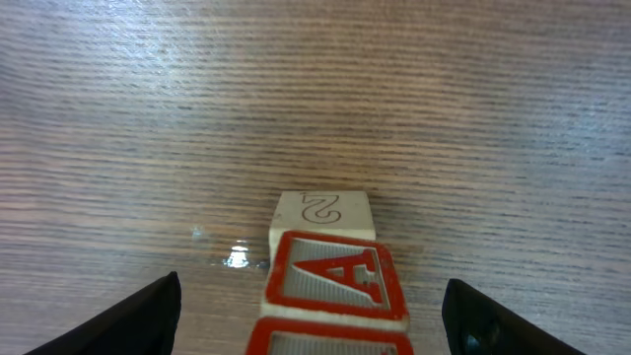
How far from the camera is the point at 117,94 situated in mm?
110

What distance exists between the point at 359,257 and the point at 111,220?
103 mm

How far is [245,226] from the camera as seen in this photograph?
0.124 m

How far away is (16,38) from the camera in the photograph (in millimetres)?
105

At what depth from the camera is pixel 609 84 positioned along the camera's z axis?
10.0 centimetres

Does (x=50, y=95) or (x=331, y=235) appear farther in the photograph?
(x=50, y=95)

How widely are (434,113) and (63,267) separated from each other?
0.531 ft

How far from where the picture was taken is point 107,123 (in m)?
0.113

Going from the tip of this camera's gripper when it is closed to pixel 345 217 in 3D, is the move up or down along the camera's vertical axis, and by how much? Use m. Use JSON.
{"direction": "up", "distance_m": 0.022}

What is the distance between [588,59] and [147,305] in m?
0.144

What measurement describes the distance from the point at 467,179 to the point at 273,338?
87mm

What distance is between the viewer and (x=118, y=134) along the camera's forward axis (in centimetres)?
11.5

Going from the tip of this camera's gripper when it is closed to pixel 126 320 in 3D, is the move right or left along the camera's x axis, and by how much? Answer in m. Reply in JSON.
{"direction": "left", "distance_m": 0.041}

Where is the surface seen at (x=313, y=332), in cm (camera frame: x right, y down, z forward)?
(0.0, 3.0, 6.1)

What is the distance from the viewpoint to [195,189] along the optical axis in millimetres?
120

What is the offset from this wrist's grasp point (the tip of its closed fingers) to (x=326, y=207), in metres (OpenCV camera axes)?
(0.005, -0.025, 0.009)

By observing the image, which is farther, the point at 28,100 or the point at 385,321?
the point at 28,100

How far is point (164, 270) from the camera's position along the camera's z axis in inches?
5.25

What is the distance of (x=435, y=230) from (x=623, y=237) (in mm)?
68

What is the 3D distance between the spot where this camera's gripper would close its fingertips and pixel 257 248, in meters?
0.039

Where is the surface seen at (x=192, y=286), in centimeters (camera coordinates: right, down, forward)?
(-5.1, 4.7, 13.5)

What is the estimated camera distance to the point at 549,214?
0.378 ft

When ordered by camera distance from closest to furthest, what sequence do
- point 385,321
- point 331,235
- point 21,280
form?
point 385,321
point 331,235
point 21,280

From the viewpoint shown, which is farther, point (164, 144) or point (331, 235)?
point (164, 144)

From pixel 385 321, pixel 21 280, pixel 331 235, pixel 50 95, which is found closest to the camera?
pixel 385 321

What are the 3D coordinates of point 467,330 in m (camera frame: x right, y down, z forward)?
(0.039, 0.039, 0.080)

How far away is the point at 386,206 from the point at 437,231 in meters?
0.022
